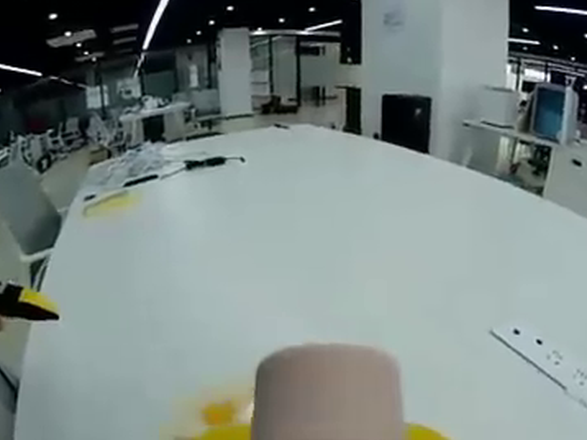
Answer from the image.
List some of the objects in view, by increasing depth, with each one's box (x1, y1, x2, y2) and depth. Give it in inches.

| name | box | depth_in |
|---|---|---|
| yellow sticky note | [82, 192, 138, 217] | 33.1 |
| black speaker | [382, 94, 431, 153] | 100.9 |
| black speaker | [344, 85, 362, 135] | 133.9 |

